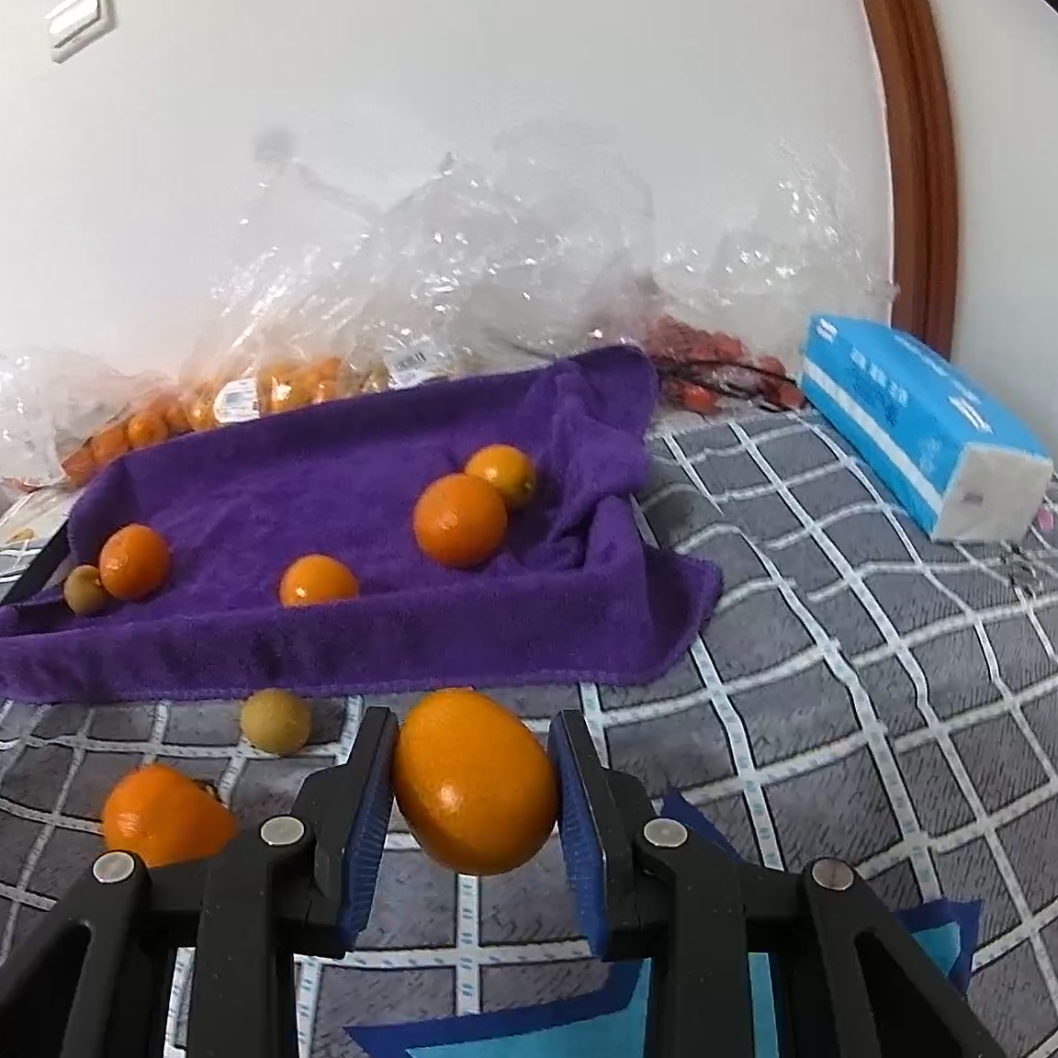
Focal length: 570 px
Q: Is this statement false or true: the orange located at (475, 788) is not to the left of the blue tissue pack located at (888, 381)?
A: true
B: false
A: B
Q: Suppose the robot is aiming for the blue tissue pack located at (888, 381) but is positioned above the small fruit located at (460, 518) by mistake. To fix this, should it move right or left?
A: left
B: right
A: B
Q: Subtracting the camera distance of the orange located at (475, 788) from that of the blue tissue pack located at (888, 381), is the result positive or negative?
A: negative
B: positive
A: B
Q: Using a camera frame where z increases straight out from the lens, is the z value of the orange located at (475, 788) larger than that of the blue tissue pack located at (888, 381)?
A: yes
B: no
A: B
